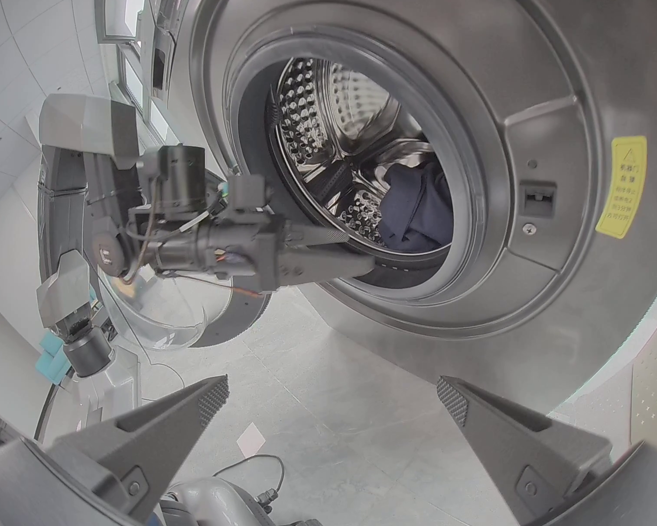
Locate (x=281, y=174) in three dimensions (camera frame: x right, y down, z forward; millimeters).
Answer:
(-79, -149, 360)

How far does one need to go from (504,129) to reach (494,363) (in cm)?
26.5

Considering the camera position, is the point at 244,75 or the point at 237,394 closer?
the point at 244,75

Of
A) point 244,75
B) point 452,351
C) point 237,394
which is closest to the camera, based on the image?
point 244,75

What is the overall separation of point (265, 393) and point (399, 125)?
2.653ft

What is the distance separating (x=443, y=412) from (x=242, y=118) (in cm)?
63.0

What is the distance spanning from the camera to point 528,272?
0.424 ft

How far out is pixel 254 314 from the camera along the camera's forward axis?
1.622 feet

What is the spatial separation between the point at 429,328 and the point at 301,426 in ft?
1.54

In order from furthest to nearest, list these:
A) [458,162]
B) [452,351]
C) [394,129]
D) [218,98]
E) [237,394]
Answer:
[237,394] > [394,129] > [452,351] > [218,98] > [458,162]

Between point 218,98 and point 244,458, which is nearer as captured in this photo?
point 218,98

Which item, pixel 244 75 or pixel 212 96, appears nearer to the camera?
pixel 244 75

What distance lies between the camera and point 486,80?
2.97 inches

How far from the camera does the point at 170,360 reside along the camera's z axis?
1.07 metres

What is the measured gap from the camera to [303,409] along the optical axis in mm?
558

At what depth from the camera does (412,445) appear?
0.38 metres

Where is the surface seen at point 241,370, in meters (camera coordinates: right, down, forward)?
(-0.331, 0.409, 0.777)

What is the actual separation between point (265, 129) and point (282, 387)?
0.68 metres

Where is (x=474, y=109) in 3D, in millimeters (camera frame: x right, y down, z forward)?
(77, -81, 92)

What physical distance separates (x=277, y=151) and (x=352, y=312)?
1.093 feet

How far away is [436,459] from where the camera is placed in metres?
0.33

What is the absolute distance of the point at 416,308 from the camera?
0.28 metres

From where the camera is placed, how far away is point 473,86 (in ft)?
0.27
